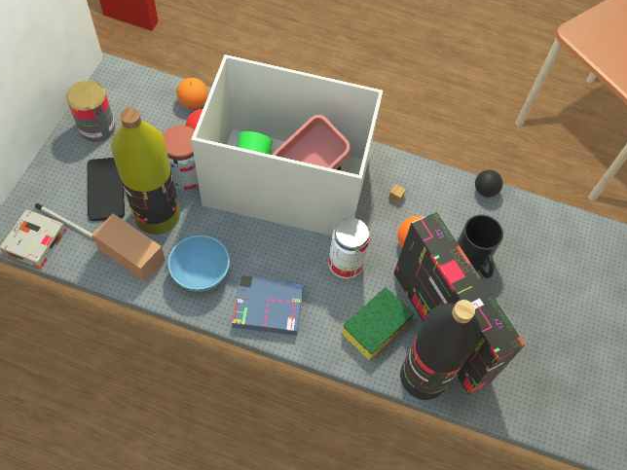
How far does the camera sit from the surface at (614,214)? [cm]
about 245 cm
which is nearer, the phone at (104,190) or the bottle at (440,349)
the bottle
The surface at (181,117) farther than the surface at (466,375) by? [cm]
about 29 cm
